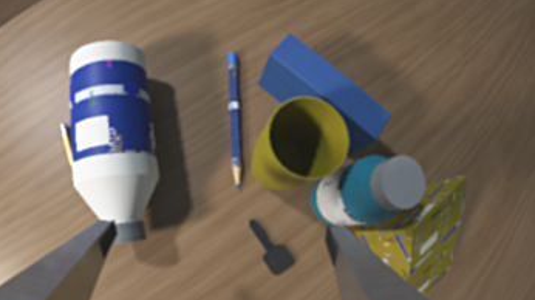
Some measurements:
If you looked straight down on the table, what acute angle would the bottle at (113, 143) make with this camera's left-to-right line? Around 78 deg
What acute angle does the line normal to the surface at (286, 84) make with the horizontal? Around 0 deg
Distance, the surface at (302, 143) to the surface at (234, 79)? Around 8 centimetres
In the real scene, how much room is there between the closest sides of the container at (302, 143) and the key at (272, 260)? Around 3 centimetres
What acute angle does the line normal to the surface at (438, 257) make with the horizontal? Around 50 deg
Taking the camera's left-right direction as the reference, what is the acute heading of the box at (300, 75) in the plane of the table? Around 38 deg
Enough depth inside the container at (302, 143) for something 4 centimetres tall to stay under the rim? Yes
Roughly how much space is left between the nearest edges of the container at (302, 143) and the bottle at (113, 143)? Around 7 centimetres
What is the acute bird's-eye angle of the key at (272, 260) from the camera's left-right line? Around 55 deg
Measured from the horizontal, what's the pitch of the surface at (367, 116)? Around 1 deg
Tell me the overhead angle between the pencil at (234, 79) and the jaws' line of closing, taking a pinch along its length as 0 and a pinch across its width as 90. Around 87 deg
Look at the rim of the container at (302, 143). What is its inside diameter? Around 5 centimetres
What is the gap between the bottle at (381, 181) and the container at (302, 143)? Around 1 centimetre
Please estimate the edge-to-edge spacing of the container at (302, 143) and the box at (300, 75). Around 2 centimetres
